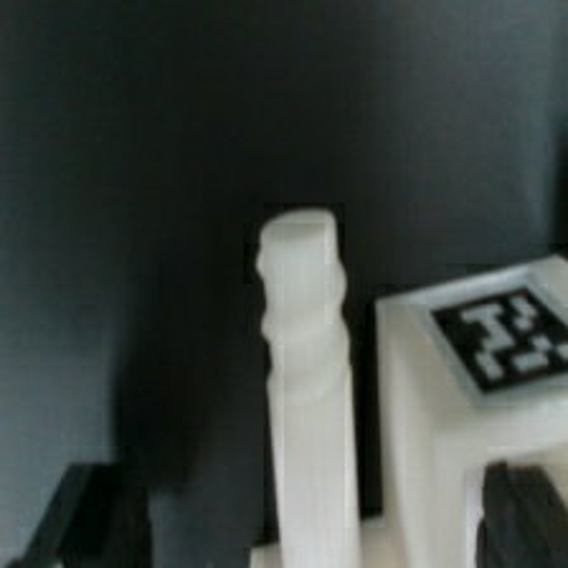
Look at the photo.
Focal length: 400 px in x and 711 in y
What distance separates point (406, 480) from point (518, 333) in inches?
1.0
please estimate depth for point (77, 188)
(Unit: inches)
3.0
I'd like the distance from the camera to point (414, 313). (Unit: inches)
3.1
